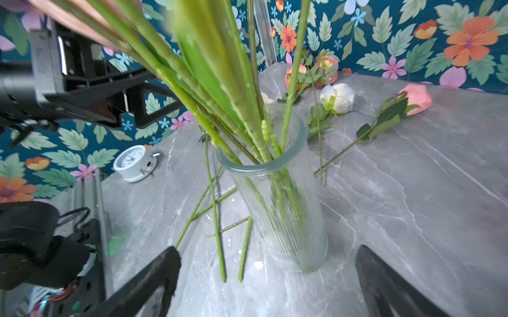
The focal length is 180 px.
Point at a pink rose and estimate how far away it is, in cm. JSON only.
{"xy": [418, 97], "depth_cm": 32.8}
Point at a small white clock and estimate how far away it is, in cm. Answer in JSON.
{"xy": [135, 163], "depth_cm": 43.7}
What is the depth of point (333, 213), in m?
0.278
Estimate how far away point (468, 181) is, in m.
0.258
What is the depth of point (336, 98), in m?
0.383
